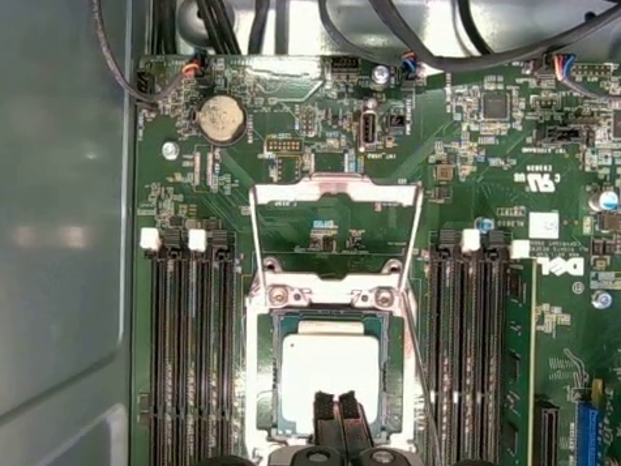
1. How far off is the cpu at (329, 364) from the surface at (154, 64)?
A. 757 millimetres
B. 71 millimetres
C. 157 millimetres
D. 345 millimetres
C
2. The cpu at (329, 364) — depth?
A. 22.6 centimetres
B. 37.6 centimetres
A
